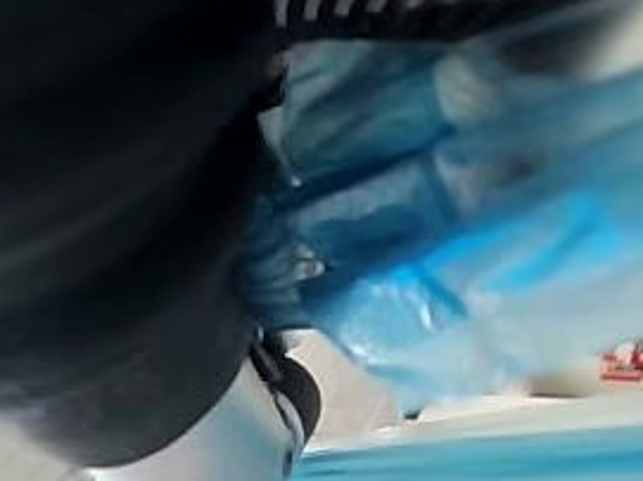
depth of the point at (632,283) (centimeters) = 9
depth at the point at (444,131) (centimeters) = 8
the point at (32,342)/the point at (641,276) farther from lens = point at (641,276)
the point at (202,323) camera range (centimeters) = 7
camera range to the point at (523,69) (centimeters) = 8
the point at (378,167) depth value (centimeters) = 8
